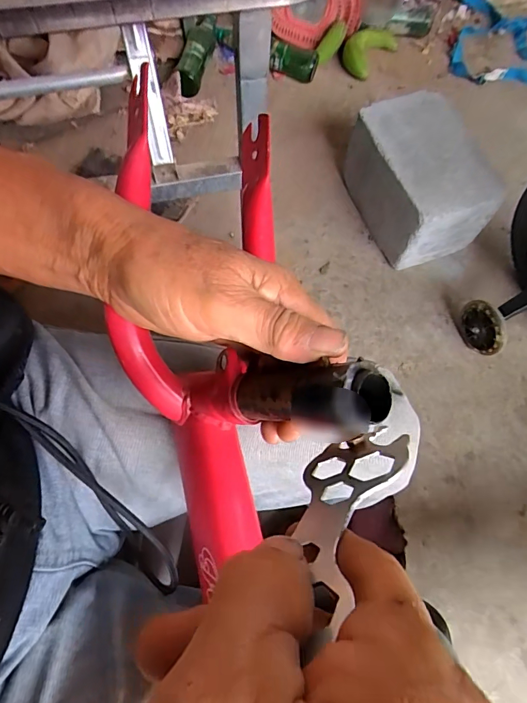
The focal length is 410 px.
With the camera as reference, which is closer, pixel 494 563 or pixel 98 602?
pixel 98 602

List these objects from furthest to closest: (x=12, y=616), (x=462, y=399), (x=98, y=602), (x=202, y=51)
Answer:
(x=202, y=51) → (x=462, y=399) → (x=98, y=602) → (x=12, y=616)

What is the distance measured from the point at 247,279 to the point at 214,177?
42.8 centimetres

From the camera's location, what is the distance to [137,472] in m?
0.325

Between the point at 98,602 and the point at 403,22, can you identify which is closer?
the point at 98,602

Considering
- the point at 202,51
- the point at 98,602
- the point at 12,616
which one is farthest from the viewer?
the point at 202,51

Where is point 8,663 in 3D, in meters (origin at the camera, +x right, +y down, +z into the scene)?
(-0.165, 0.201, 0.268)

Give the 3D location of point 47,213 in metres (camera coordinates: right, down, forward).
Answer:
(-0.110, -0.071, 0.212)

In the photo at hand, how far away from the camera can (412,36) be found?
105.5 centimetres

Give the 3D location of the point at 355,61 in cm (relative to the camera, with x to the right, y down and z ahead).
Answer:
(22.2, -70.0, 100.2)

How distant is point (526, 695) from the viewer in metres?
0.674

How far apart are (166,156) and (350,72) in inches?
29.26

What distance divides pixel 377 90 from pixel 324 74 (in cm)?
13.9

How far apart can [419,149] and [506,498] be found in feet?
2.158

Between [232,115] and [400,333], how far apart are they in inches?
25.91

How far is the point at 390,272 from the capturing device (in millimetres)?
904

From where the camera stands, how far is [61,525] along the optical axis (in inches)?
11.94

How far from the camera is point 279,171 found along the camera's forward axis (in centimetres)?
96.1

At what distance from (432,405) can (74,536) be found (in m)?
0.683

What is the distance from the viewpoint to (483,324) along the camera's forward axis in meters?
0.783

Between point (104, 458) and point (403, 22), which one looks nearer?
point (104, 458)

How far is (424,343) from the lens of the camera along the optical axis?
85.1 cm

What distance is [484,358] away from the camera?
837 millimetres
